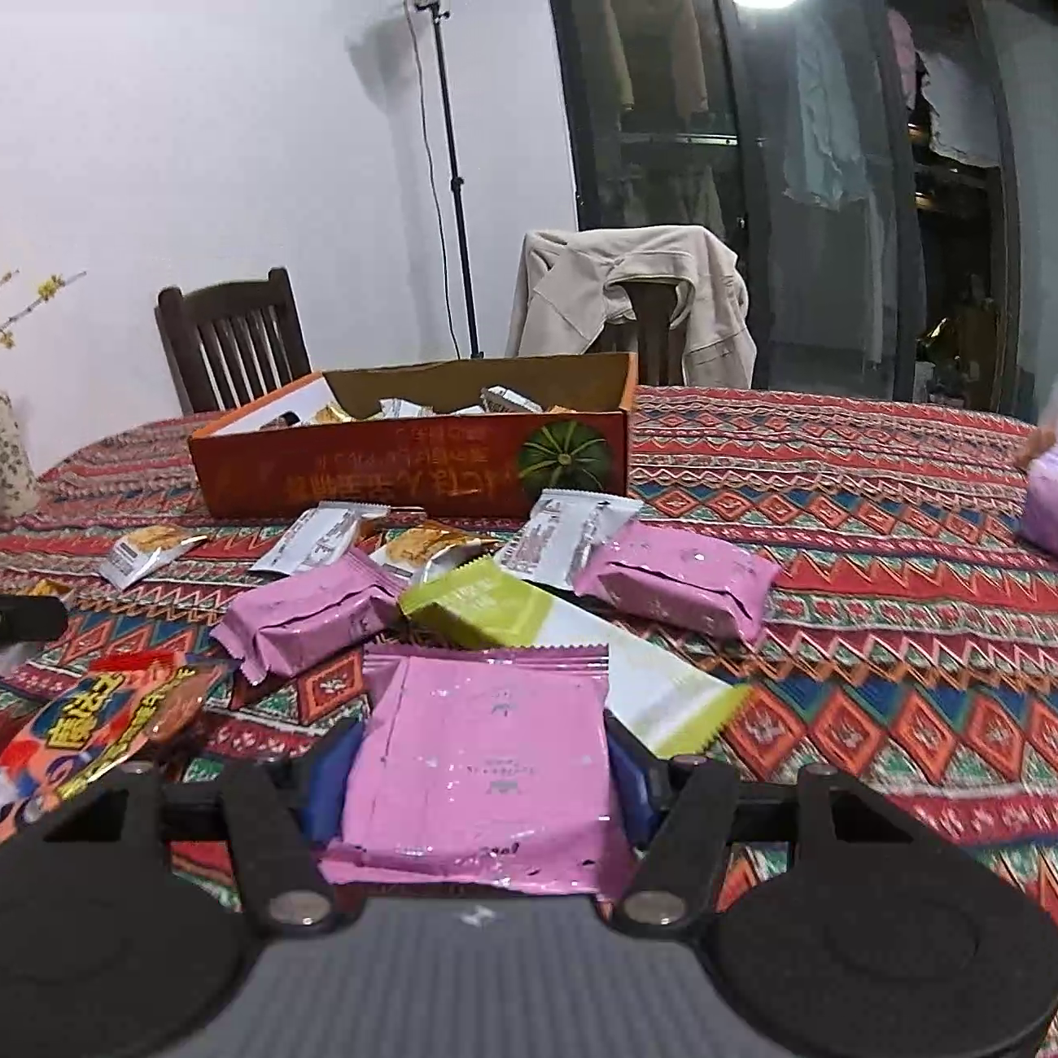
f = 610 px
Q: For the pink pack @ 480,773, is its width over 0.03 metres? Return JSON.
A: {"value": true}
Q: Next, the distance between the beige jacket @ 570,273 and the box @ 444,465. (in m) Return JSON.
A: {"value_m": 1.039}
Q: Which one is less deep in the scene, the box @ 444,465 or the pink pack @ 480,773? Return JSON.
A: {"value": "pink pack"}
